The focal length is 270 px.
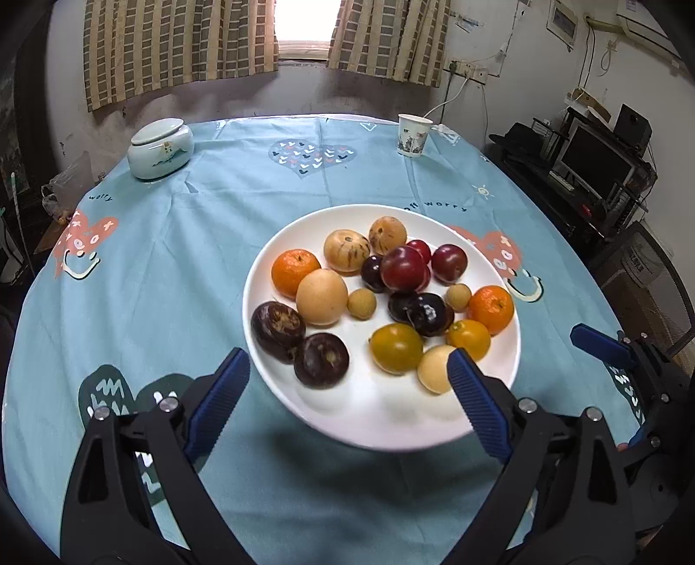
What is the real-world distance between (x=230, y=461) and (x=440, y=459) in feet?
0.52

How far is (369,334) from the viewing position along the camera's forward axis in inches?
9.06

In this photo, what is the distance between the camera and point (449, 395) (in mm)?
197

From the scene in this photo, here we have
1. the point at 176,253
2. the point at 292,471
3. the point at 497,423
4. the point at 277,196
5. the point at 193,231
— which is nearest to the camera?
the point at 497,423

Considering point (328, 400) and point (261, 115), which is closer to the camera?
point (328, 400)

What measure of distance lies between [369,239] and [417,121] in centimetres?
33.5

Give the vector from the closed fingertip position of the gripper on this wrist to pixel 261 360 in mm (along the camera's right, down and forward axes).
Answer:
(-59, 24, 43)

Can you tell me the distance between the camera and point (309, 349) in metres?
0.18

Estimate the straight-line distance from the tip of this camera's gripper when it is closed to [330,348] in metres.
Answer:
0.06

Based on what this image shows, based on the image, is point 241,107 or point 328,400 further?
point 241,107

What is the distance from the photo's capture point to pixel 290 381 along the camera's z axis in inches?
7.17

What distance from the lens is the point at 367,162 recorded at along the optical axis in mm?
460

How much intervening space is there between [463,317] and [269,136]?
502 millimetres

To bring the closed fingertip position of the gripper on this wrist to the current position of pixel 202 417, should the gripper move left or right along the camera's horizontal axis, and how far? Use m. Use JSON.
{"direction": "left", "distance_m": 0.046}

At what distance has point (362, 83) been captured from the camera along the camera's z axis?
0.92 meters

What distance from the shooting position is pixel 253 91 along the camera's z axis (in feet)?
2.80

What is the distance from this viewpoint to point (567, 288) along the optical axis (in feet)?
0.98

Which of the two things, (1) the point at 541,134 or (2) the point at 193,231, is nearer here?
(2) the point at 193,231

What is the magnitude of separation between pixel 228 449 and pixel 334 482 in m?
0.08

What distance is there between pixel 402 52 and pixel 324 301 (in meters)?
0.98

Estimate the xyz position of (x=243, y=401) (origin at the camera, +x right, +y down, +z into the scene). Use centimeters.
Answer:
(-8.1, 9.8, 18.0)

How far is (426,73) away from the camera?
79.7cm

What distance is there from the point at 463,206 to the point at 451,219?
55 millimetres

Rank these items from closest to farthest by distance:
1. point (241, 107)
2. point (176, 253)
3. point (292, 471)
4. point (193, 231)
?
point (292, 471), point (176, 253), point (193, 231), point (241, 107)

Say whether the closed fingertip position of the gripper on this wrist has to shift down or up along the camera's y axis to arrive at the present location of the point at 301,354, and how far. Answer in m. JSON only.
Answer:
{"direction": "down", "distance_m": 0.020}

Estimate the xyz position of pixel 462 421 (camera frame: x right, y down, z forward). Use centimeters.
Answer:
(8.6, 10.9, 16.5)

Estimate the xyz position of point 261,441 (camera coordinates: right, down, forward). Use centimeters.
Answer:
(-6.3, 12.2, 16.2)
